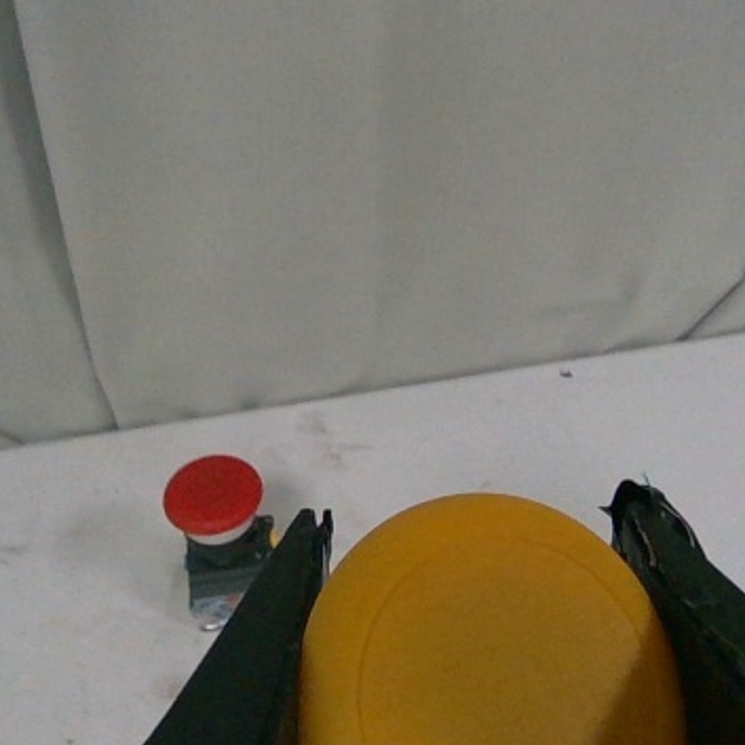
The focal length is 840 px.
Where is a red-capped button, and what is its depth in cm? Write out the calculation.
Pixel: (214, 494)
Edge pixels: (165, 497), (260, 497)
Apparent size = 260 - 165 = 95 px
True size ≈ 3.7 cm
Distance from the camera = focal length · true size / apparent size = 840 · 3.7 / 95 = 32.7 cm
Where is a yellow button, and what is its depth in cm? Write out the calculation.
Pixel: (490, 674)
Edge pixels: (302, 662), (672, 662)
Apparent size = 672 - 302 = 370 px
True size ≈ 3.3 cm
Distance from the camera = focal length · true size / apparent size = 840 · 3.3 / 370 = 7.5 cm
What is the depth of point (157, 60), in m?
0.295
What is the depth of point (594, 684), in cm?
7.4
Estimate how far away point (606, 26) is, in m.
0.328
